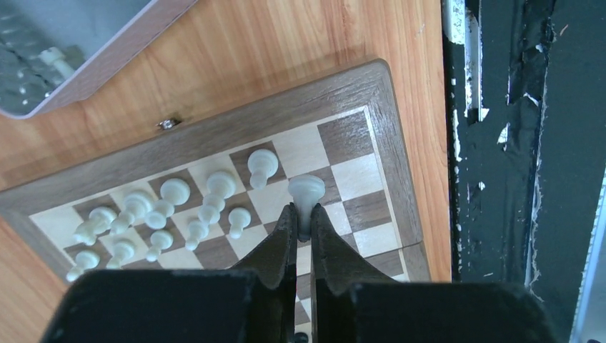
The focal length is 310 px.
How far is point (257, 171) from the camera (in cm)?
20.3
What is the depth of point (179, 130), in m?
0.20
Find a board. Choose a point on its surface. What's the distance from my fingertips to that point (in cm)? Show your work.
Where the fingertips would meet: pixel (305, 210), depth ≈ 14.9 cm
Board: pixel (337, 143), depth ≈ 20.4 cm
Ahead = object depth - fingertip depth = 20.4 - 14.9 = 5.5 cm
Right of the fingertips ≈ 2.1 cm
Down from the fingertips ≈ -3.8 cm
Distance = √(ahead² + right² + down²) = √(5.5² + 2.1² + (-3.8)²) = 7.0 cm
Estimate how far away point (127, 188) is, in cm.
21.4
